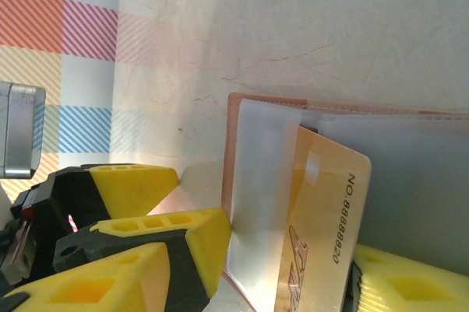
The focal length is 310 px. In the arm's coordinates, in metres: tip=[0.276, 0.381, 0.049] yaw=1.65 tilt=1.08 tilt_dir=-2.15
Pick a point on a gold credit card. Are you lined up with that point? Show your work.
Gold credit card: at (319, 221)
Going straight down, the gripper lands at: (295, 250)
Offset right in the image ≈ 0.014 m
Offset up in the image ≈ 0.011 m
Image right, in the arm's axes = (cos(yaw), sin(yaw)) = (cos(1.65), sin(1.65)) = (-0.079, 0.997)
Image up, in the arm's axes = (-sin(yaw), cos(yaw)) = (-0.997, -0.079)
Move = offset right × image right + offset up × image up = 0.014 × (-0.079, 0.997) + 0.011 × (-0.997, -0.079) = (-0.012, 0.013) m
Goal = tip + move = (0.276, 0.381) + (-0.012, 0.013) = (0.264, 0.394) m
Distance to move = √((-0.012)² + 0.013²) = 0.018 m
Lined up (within 0.02 m)? 0.018 < 0.02, so yes
